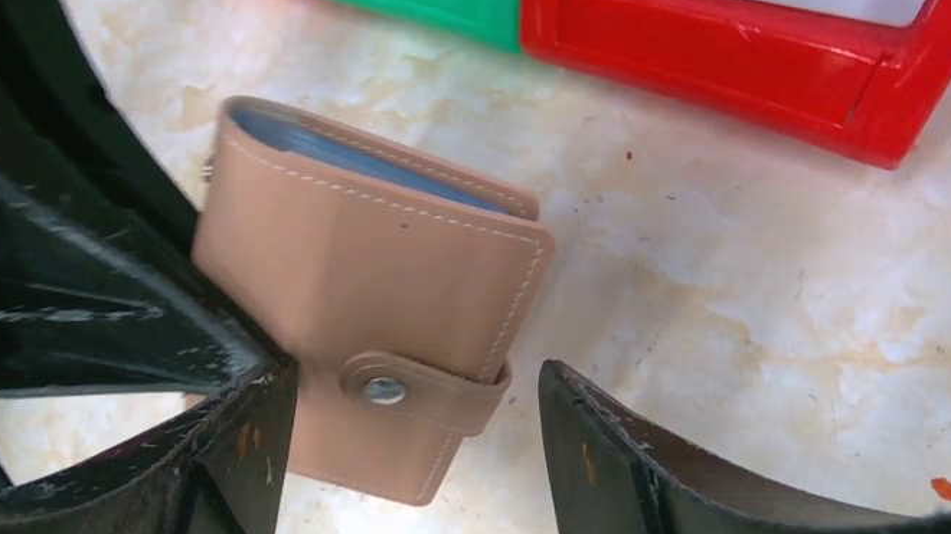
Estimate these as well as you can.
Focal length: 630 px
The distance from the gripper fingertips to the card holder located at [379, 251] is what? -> About 0.034 m.
